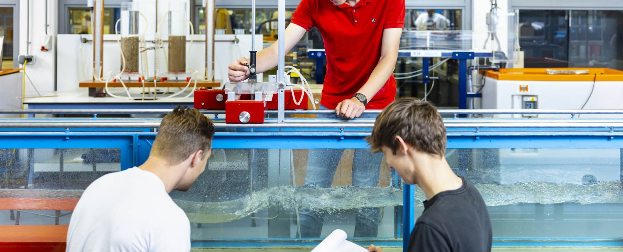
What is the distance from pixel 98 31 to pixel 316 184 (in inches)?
108

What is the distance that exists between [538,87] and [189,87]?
7.50ft

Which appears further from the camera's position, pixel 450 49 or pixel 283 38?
pixel 450 49

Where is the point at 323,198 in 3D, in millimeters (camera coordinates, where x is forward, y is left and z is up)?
(1591, -33, -207)

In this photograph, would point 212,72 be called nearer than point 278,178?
No

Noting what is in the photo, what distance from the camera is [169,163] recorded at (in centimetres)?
116

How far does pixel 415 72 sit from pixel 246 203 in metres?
3.54

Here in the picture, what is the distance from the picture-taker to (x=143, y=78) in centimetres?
346

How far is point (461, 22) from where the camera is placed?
4.64 metres

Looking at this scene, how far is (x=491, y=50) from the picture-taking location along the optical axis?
4.07m

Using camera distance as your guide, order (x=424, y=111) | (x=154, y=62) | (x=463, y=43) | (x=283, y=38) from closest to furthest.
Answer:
(x=424, y=111) < (x=283, y=38) < (x=154, y=62) < (x=463, y=43)

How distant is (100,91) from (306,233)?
2.55 m

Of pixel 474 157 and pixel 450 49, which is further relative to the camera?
pixel 450 49

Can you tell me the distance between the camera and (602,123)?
1.54 metres

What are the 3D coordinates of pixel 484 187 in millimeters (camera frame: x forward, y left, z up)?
(1591, -492, -175)

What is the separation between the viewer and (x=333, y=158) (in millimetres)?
1562

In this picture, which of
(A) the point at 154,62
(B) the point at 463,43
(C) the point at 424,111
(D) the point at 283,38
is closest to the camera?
(C) the point at 424,111

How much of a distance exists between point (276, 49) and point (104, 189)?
1.02 m

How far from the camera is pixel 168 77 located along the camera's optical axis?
11.8 feet

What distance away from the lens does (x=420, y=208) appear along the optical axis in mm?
1584

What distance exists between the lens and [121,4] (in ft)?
11.2

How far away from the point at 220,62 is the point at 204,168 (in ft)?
9.19

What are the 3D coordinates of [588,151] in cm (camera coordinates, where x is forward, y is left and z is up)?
(156, -77, -7)
